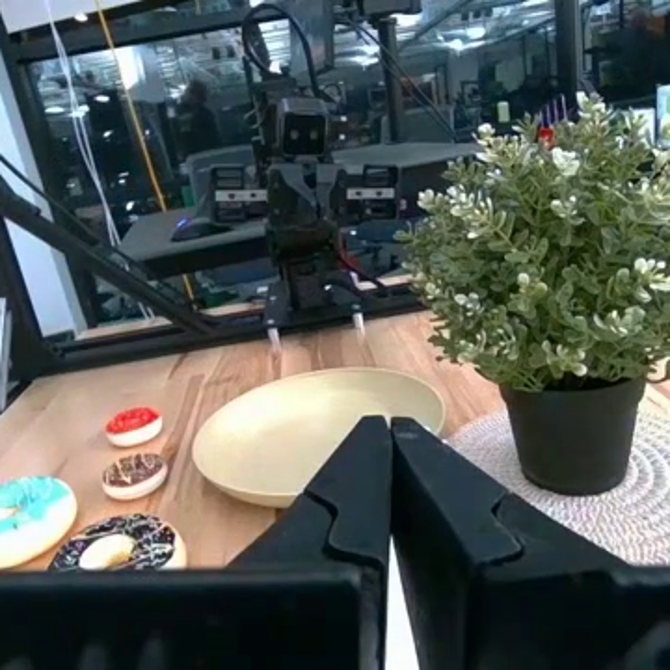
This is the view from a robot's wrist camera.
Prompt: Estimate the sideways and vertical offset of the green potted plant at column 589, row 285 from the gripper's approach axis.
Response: 11.3cm to the right and 2.4cm down.

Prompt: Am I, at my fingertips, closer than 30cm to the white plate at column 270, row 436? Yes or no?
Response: No.

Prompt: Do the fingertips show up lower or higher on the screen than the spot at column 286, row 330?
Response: Lower.

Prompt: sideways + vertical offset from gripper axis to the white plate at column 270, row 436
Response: 6.4cm to the left and 20.0cm down.

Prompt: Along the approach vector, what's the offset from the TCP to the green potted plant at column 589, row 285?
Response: Approx. 18.9cm.

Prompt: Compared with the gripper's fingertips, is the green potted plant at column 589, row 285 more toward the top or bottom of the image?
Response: Top.

